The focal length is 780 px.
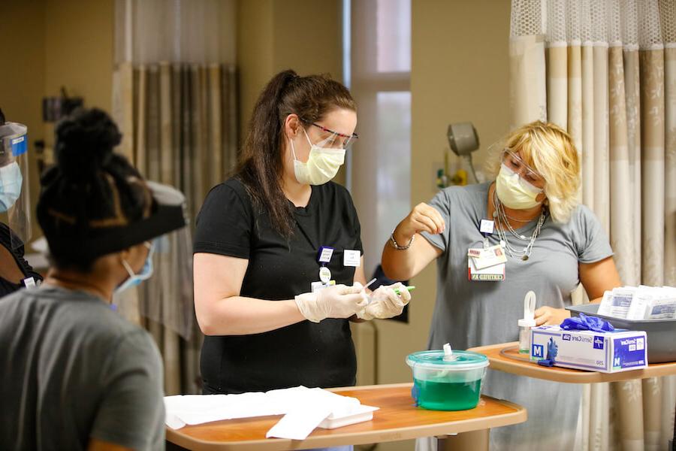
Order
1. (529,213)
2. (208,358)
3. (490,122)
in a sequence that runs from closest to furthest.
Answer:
1. (208,358)
2. (529,213)
3. (490,122)

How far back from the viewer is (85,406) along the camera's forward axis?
3.92ft

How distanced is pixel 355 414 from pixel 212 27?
11.9ft

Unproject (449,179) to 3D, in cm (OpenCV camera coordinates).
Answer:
(56, -23, 390)

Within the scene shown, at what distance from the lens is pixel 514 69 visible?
2.97 meters

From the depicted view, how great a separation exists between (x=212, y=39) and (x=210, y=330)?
10.6ft

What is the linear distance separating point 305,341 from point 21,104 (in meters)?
4.61

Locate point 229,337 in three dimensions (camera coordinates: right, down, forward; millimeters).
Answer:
(-297, 305, 2137)

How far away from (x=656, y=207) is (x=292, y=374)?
1.78 metres

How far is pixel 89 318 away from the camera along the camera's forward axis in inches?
47.6

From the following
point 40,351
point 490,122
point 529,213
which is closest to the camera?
point 40,351

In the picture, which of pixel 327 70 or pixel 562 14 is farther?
pixel 327 70

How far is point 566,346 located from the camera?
2.02m

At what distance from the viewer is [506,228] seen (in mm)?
2637

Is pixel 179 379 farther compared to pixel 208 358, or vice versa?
pixel 179 379

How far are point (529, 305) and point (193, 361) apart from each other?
9.77 feet

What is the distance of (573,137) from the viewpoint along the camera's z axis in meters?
3.01

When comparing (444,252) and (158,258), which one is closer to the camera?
(444,252)

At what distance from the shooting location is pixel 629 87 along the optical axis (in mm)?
3113

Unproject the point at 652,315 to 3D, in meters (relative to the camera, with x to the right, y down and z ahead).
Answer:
(0.84, 0.24, 2.07)

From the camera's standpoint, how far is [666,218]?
317cm

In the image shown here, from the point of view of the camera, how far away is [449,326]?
2.64 m

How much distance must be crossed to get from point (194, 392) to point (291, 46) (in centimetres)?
218
